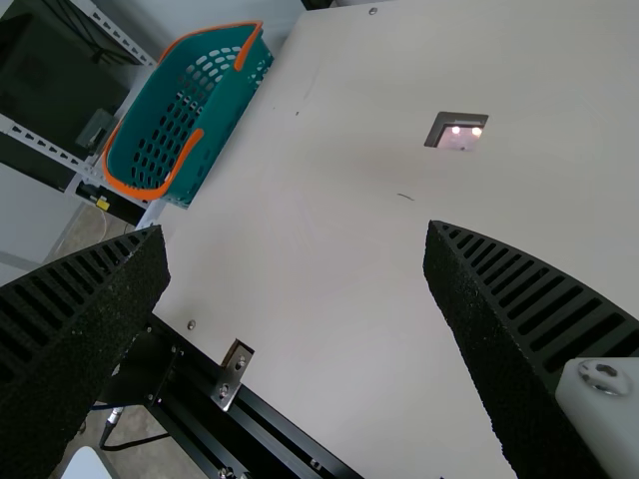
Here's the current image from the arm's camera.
- whether pixel <291, 273> is farther from the viewer than the basket at <215, 120>
- No
- Pixel <613, 102>: more than 0.7 metres from the lens or not?
- No
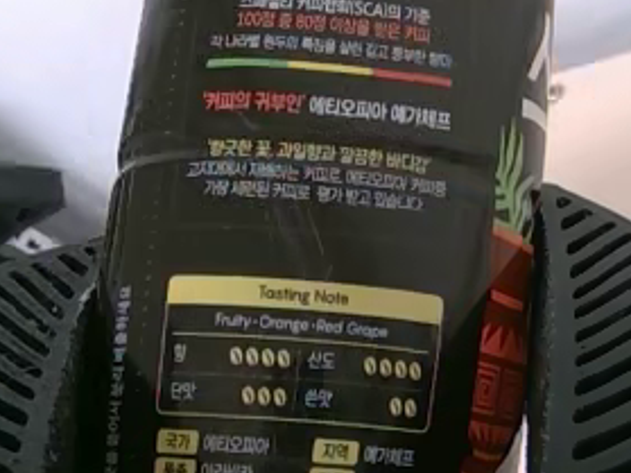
- Pixel <435, 458>: more than 0.058 metres from the lens or not?
- Yes
